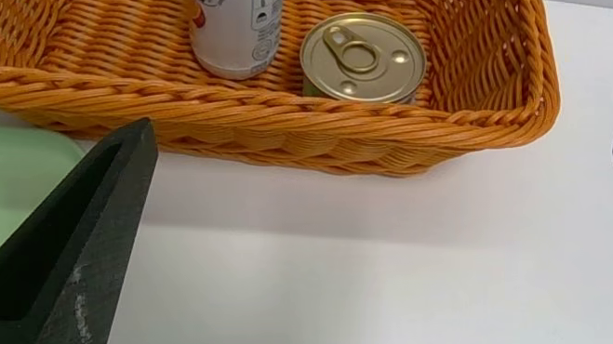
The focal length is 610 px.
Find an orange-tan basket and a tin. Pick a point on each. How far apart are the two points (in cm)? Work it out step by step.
Orange-tan basket: at (26, 13), depth ~ 33.3 cm
Tin: at (361, 50), depth ~ 33.0 cm
Gap in the image plane ~ 18.6 cm
Depth gap = 33.3 - 33.0 = 0.3 cm
Straight-line distance = sqrt(gap in the image plane**2 + depth gap**2) = sqrt(18.6**2 + 0.3**2) = 18.6 cm
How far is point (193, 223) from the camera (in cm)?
31.9
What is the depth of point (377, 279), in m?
0.314
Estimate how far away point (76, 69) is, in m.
0.340
